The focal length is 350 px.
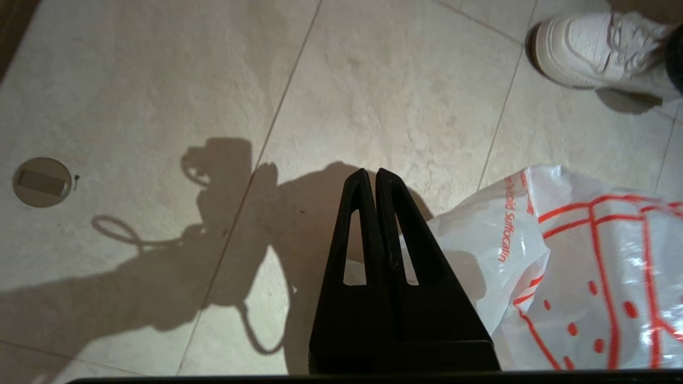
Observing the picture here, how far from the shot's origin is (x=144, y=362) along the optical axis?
43.4 centimetres

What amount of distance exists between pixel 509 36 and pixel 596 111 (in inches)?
7.97

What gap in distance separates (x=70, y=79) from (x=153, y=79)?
96mm

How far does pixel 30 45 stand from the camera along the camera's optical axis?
420 mm

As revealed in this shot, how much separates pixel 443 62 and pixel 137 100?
0.430 m

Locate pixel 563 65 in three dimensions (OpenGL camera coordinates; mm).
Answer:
(340, 200, -529)

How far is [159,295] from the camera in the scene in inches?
17.32

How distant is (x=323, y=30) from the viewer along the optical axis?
487 mm

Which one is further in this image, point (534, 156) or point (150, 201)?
point (534, 156)

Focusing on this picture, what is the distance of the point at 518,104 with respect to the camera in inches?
21.64

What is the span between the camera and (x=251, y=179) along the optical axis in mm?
465

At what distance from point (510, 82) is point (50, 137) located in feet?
2.120

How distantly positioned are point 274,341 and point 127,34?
44.0cm

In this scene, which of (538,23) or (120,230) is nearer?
(120,230)

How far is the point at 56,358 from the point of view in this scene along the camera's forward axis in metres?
0.416

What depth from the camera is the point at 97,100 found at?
43.2cm

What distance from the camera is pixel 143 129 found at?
1.447 feet

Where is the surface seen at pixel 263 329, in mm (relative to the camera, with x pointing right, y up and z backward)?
(-105, -180, -463)

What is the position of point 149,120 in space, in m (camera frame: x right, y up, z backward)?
(-0.246, 0.096, -0.442)

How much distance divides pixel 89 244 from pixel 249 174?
213mm
